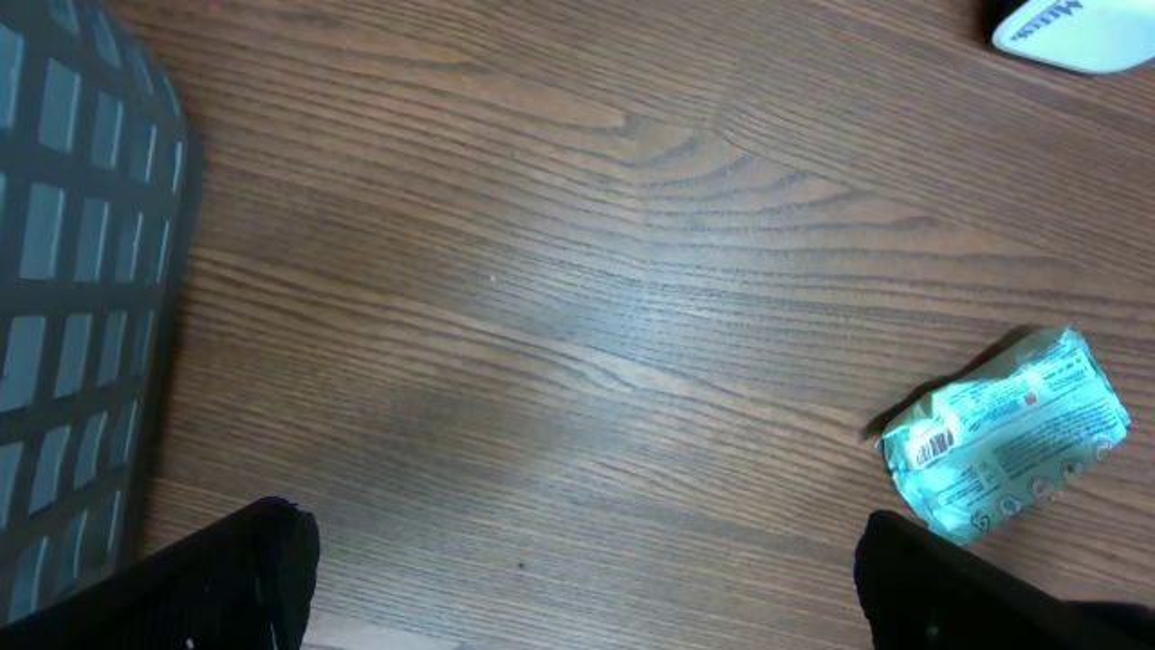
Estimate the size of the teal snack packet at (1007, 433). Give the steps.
True size ≈ 13.1 cm
Edges: (901, 494), (1104, 378)
Size in the image = √((1104 − 901)² + (494 − 378)²) = 234 px
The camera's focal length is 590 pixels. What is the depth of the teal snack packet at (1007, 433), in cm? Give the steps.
Distance = focal length × true size / size in the image = 590 × 13.1 / 234 = 33.0 cm
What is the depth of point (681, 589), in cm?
31.3
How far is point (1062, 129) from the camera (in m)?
0.337
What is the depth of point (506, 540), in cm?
30.0
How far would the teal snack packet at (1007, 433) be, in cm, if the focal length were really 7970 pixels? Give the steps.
Distance = focal length × true size / size in the image = 7970 × 13.1 / 234 = 446.2 cm
